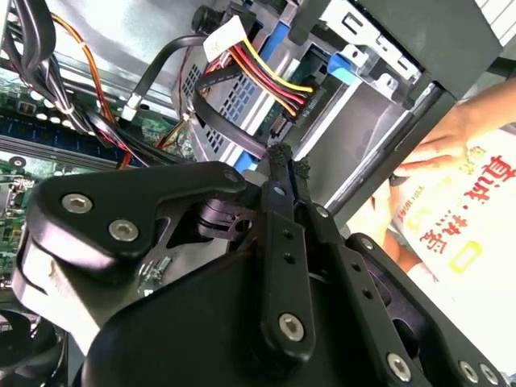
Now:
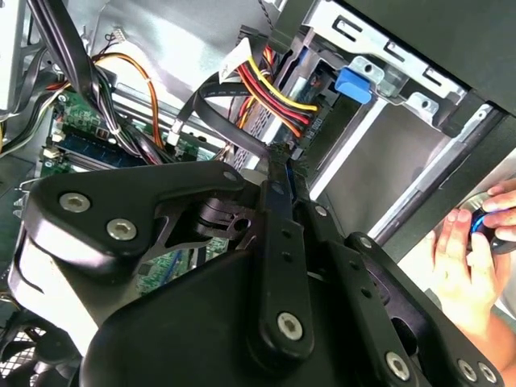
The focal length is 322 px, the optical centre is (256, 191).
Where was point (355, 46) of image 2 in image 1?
[355, 38]
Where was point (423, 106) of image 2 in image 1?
[387, 84]
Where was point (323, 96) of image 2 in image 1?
[314, 77]
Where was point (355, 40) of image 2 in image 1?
[356, 34]
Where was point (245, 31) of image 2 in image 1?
[235, 9]
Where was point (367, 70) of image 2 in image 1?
[353, 56]
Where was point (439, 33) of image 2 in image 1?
[415, 30]
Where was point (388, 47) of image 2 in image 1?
[378, 39]
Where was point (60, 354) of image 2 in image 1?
[15, 358]
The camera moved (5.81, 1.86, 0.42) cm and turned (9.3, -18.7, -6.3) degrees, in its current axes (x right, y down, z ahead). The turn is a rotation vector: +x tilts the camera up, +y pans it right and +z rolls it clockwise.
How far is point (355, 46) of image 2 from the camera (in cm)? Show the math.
In image 1: (355, 38)
Lens distortion: small
Without the rotation = (355, 38) rotated by (-9.3, 18.7, 6.3) degrees = (493, 96)
Shift in x = 493 - 355 = 138 px
Pixels from centre = 493 - 256 = 237 px
Depth = (focal length × move right - pixels from centre × move ahead) / shift = (322 × 5.81 - 237 × 0.42) / 138 = (1870.82 - 99.54) / 138 = 1771.28 / 138 = 12.8 cm
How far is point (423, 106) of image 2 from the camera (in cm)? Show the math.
In image 1: (387, 84)
Lens distortion: small
Without the rotation = (387, 84) rotated by (-9.3, 18.7, 6.3) degrees = (536, 147)
Shift in x = 536 - 423 = 113 px
Pixels from centre = 536 - 256 = 280 px
Depth = (focal length × move right - pixels from centre × move ahead) / shift = (322 × 5.81 - 280 × 0.42) / 113 = (1870.82 - 117.6) / 113 = 1753.22 / 113 = 15.5 cm
